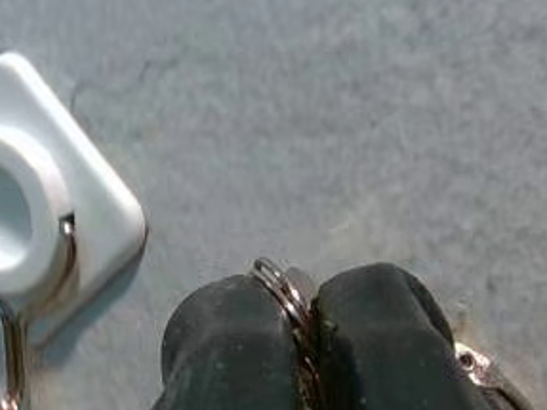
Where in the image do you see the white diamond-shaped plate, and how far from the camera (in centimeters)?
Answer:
(x=23, y=203), 13.6 cm
